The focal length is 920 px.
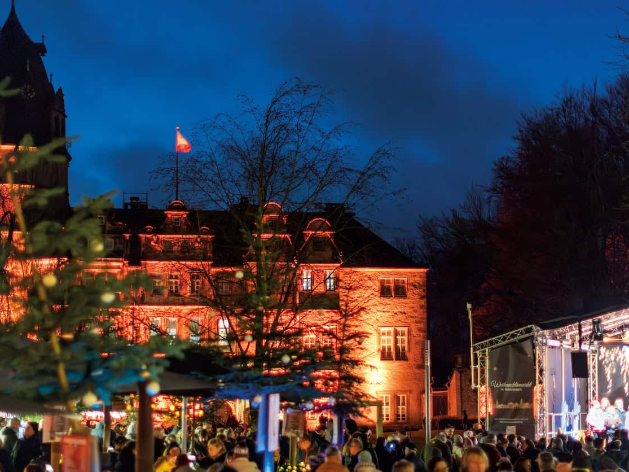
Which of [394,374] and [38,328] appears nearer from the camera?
[38,328]

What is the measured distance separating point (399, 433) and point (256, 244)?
503 centimetres

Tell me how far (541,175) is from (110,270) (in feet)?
119

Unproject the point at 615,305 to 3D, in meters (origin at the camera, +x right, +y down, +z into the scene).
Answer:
(8.66, 2.00, 26.21)

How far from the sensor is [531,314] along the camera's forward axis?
4311 cm

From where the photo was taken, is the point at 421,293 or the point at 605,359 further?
the point at 421,293

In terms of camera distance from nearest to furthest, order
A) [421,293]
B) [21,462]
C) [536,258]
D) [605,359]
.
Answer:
[21,462] → [605,359] → [536,258] → [421,293]

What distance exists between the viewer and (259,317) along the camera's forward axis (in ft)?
57.8

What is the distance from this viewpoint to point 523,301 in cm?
4468

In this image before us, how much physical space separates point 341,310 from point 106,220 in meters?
26.1

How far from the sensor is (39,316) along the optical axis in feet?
18.8

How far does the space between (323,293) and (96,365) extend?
20.1m

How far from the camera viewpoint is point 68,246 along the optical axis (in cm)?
582

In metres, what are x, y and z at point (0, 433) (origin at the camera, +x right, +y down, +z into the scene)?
(-5.75, 3.61, 16.95)

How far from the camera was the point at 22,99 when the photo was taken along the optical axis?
52.8 m

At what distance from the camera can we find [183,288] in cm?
4695

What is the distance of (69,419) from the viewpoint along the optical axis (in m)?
7.51

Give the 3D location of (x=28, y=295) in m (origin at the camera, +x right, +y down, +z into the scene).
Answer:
(-2.00, 0.41, 6.47)

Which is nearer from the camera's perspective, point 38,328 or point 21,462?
point 38,328

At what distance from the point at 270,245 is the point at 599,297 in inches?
778

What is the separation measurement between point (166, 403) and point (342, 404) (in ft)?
71.6

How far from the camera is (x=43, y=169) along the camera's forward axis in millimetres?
40669

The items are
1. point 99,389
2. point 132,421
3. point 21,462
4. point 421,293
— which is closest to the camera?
point 99,389
